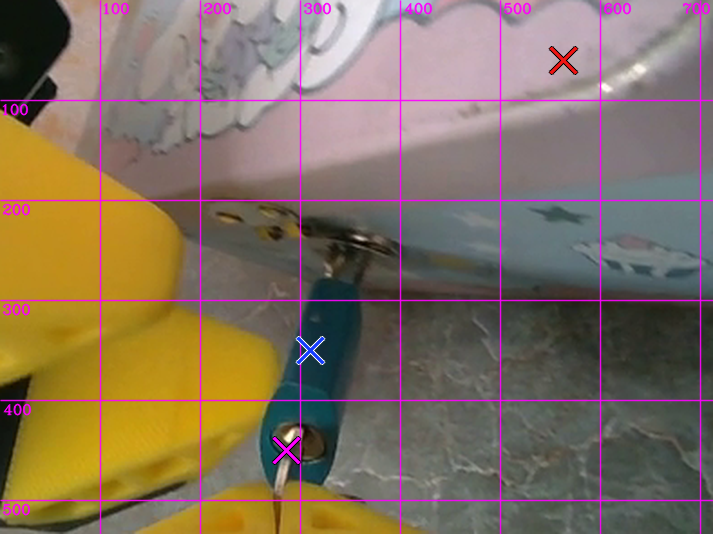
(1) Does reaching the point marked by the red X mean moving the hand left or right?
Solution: right
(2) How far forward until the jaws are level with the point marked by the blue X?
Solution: 19 mm
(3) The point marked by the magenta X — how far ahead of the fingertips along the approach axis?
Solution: 11 mm
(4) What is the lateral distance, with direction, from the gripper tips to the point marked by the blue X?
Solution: right: 4 mm
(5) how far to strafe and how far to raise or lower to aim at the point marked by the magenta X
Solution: right: 1 mm, up: 2 mm
